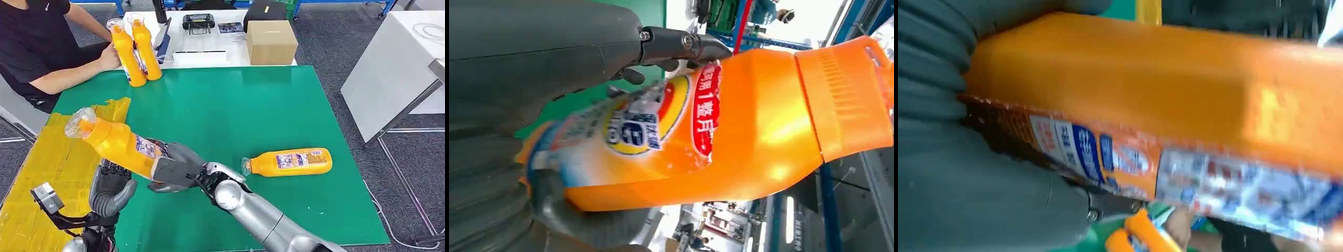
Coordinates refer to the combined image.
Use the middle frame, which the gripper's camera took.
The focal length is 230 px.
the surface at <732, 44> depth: 2.45 m
